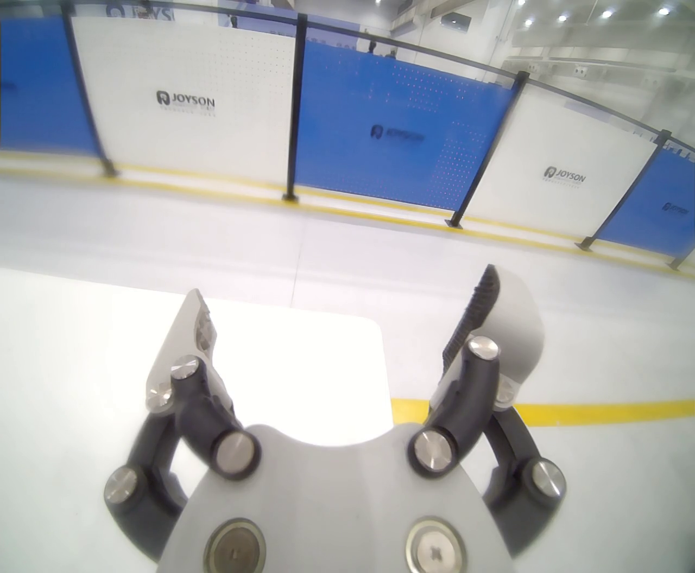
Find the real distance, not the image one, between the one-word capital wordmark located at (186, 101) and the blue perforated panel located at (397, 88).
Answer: 4.7 feet.
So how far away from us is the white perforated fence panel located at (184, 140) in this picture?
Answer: 6.3 feet.
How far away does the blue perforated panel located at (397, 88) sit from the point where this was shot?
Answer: 5.5 feet.
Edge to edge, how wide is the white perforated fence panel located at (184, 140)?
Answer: 3.3 feet.
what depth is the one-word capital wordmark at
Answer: 5.7 feet.
